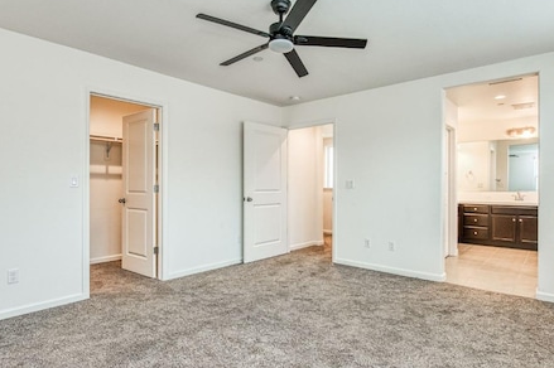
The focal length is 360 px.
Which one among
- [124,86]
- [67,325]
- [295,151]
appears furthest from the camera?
[295,151]

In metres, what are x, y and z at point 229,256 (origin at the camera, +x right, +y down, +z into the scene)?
(-0.68, 1.04, 5.14)

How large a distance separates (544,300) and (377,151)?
2.45 metres

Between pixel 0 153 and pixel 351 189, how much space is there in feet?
12.9

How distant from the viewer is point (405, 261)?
4.46 meters

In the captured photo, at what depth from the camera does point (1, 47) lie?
10.5ft

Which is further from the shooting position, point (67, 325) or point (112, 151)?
point (112, 151)

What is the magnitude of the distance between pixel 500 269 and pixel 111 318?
4730mm

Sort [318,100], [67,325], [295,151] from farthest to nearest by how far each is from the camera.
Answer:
[295,151] > [318,100] > [67,325]

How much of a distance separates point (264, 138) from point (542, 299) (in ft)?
13.0

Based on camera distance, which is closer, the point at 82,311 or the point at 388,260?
the point at 82,311

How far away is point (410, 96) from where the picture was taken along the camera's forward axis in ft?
14.5

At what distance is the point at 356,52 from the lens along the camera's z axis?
346cm

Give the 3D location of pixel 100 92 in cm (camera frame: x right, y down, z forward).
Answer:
(-185, -97, 383)

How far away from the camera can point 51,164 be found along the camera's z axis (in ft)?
11.4

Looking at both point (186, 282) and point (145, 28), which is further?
point (186, 282)

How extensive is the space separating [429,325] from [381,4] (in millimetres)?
2544

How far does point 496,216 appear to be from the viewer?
20.5 feet

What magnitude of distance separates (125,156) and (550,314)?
16.6 feet

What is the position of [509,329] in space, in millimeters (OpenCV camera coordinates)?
(1857, 1163, 2759)

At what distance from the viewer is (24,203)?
3.31 meters

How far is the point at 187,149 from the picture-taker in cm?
465

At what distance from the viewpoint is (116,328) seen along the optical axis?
2929 millimetres
